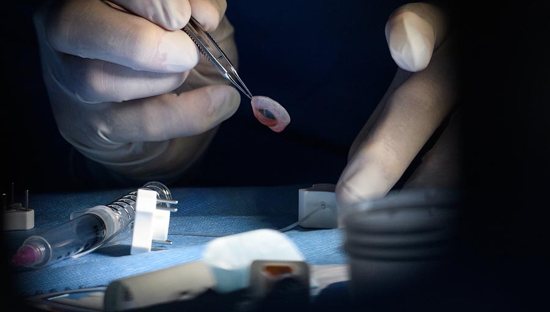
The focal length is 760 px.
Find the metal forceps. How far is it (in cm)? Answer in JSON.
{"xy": [214, 54], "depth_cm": 37.8}
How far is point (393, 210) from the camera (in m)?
0.234
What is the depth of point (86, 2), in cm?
34.4
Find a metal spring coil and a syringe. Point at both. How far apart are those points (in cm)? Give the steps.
Metal spring coil: at (132, 197), depth ≈ 37.4 cm
Syringe: at (85, 231), depth ≈ 32.3 cm
Offset in the image plane ≈ 1.6 cm
Depth offset = 37.4 − 32.3 = 5.1 cm
Straight-line distance = √(offset in the image plane² + depth offset²) = √(1.6² + 5.1²) = 5.3 cm
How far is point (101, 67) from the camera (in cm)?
35.2
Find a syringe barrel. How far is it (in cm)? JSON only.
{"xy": [65, 240], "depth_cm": 31.5}
